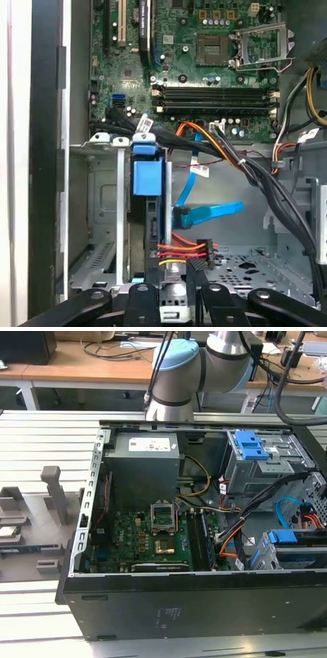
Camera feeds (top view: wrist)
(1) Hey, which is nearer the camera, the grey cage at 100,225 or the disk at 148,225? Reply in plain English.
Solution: Comparing the grey cage at 100,225 and the disk at 148,225, the smaller distance from the camera belongs to the disk.
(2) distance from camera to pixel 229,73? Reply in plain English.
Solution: Relative to the camera, pixel 229,73 sits at a depth of 35.4 cm.
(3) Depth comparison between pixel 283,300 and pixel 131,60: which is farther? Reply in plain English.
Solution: Depth comparison of pixel 283,300 and pixel 131,60: the farther is pixel 131,60.
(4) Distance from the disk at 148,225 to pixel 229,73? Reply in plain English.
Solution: The segment joining pixel 229,73 and the disk at 148,225 has a length of 23.9 cm.
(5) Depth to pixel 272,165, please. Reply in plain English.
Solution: Pixel 272,165 appears at a camera distance of 33.4 cm.
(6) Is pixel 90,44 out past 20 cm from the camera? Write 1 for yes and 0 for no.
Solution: 1
